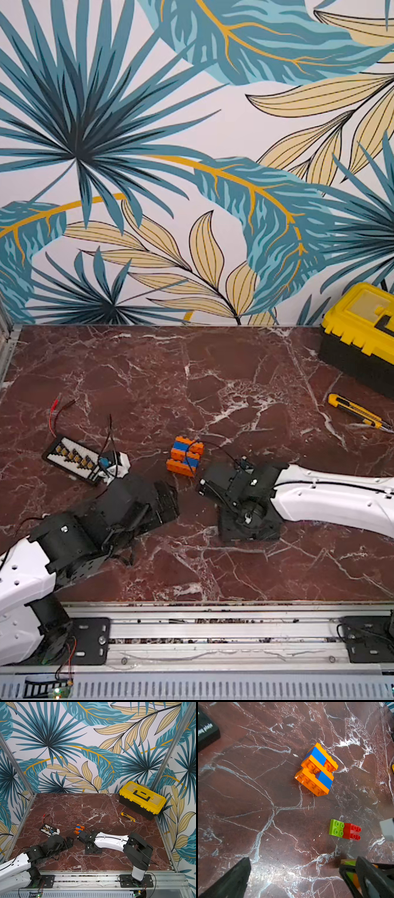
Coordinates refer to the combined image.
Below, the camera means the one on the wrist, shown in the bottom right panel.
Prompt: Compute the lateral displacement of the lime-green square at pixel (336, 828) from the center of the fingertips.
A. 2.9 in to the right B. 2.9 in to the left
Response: A

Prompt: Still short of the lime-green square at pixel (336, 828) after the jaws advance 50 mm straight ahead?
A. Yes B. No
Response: A

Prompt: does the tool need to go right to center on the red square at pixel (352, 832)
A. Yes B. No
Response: A

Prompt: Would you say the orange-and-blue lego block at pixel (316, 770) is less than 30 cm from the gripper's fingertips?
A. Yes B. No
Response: A

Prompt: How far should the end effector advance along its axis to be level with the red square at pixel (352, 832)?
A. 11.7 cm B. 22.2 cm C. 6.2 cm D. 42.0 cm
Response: A

